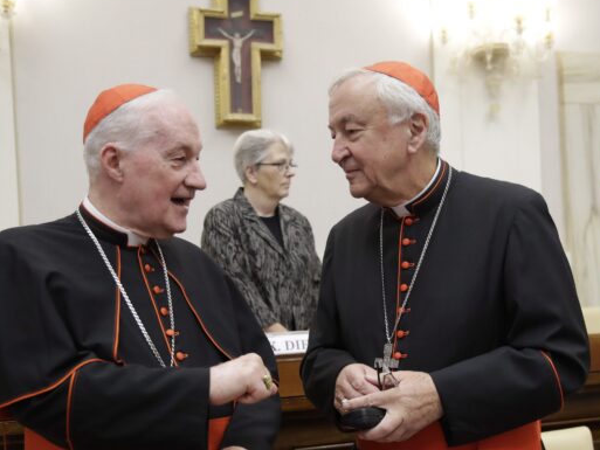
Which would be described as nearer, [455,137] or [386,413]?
[386,413]

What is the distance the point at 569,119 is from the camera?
571 cm

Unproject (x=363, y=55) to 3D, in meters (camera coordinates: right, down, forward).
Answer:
(0.44, -1.19, 5.25)

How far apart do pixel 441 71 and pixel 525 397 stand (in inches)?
164

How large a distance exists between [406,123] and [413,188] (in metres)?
0.17

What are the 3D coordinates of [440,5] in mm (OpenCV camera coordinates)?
(1015, -1592, 5415)

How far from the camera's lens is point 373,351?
1.80m

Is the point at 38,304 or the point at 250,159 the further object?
the point at 250,159

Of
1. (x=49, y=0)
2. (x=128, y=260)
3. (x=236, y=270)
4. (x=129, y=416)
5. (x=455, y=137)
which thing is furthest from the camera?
(x=455, y=137)

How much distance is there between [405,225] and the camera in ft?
6.11

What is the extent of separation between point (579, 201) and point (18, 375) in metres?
5.09

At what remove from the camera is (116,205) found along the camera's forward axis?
65.9 inches

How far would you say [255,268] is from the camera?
3448 millimetres

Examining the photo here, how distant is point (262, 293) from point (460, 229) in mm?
1798

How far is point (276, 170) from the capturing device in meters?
3.66

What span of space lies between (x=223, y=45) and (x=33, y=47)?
1.19m

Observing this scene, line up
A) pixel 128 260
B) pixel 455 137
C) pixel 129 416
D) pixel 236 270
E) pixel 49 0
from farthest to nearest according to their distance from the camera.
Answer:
1. pixel 455 137
2. pixel 49 0
3. pixel 236 270
4. pixel 128 260
5. pixel 129 416

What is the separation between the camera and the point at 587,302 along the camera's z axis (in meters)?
5.74

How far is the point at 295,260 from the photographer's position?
356 centimetres

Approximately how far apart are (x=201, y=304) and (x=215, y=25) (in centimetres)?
346

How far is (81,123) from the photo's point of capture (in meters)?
4.61

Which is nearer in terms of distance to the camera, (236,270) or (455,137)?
(236,270)

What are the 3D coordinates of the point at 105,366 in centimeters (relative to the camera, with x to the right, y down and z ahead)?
(-38, 28, 144)
